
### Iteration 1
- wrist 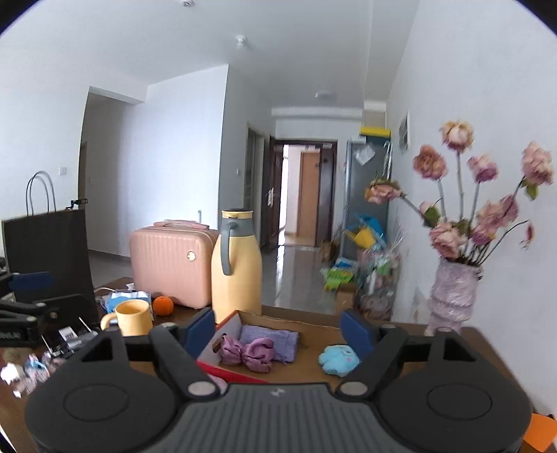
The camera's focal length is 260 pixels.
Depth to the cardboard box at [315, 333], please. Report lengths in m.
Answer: Roughly 0.59 meters
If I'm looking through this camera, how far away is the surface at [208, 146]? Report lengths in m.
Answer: Roughly 2.87 meters
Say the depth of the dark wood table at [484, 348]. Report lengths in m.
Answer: Roughly 0.54 meters

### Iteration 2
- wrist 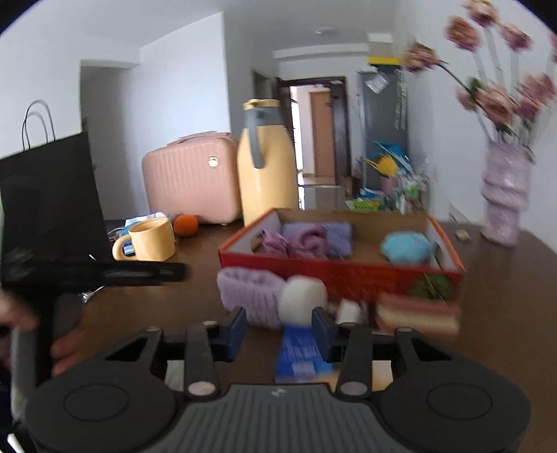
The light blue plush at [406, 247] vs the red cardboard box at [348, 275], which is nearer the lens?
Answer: The red cardboard box
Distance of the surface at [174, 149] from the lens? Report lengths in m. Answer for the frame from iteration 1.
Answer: Roughly 2.98 meters
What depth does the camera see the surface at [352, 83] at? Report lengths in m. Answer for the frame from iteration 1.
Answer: Roughly 2.95 meters
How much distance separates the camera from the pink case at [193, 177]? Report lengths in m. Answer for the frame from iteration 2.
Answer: Roughly 0.64 meters
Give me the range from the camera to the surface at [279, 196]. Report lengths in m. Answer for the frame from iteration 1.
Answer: Roughly 4.87 meters
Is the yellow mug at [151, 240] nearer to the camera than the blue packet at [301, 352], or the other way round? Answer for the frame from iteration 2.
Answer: The blue packet
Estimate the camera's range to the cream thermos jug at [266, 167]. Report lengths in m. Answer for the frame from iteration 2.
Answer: Roughly 0.54 meters
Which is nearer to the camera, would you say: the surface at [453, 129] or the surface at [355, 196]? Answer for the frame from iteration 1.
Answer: The surface at [453, 129]
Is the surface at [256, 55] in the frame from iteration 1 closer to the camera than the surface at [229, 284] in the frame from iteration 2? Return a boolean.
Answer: False
